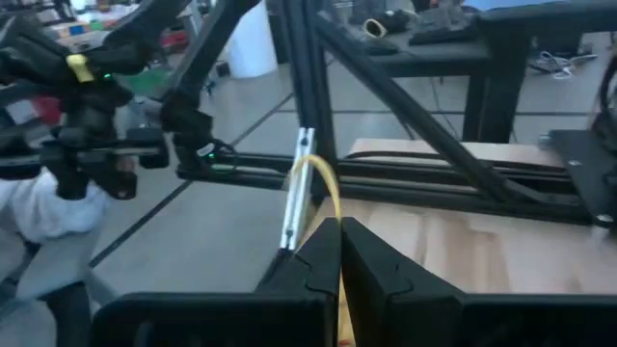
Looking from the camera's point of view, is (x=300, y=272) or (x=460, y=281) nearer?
(x=300, y=272)

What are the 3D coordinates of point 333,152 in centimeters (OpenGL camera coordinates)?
(3.0, 3.0, -41.6)

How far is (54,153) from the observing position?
34.3cm

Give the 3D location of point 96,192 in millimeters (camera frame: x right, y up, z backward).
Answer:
(-375, -29, -547)

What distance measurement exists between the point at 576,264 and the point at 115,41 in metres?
0.56

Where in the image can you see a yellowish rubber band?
(333, 186)

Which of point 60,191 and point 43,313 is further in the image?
point 43,313

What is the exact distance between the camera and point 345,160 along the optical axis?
0.49 m

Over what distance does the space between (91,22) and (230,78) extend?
1703mm

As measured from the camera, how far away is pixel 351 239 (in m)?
0.09

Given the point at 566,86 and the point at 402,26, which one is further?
the point at 566,86

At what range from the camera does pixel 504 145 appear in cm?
48.6

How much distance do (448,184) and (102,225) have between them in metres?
0.62

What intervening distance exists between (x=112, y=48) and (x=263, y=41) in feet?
11.71

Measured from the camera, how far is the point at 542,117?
2276mm

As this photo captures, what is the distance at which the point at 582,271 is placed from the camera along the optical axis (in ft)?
0.95

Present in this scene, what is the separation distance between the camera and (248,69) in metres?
3.82

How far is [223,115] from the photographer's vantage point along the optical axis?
3.12 m
